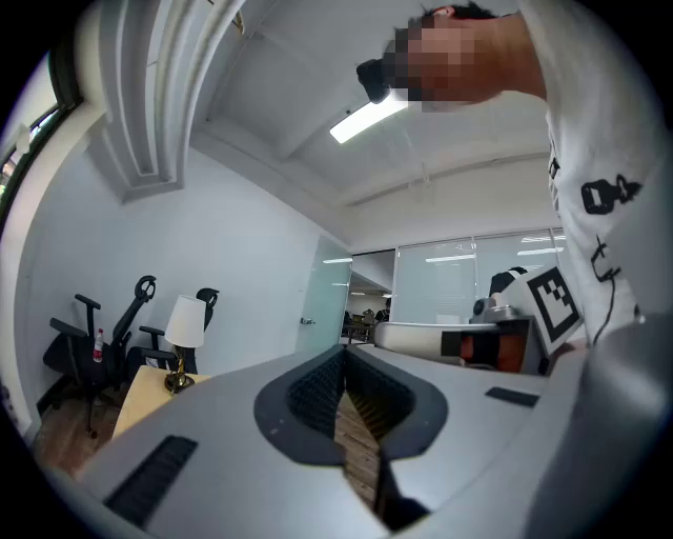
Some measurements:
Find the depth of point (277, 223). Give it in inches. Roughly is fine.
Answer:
76 inches
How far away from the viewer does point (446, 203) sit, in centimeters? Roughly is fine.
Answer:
202 centimeters
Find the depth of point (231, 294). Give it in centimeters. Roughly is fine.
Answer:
148 centimeters
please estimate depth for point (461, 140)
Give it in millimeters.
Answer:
1458 millimeters
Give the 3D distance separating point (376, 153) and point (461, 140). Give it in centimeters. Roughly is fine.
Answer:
121 centimeters
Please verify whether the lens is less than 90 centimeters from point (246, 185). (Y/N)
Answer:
N
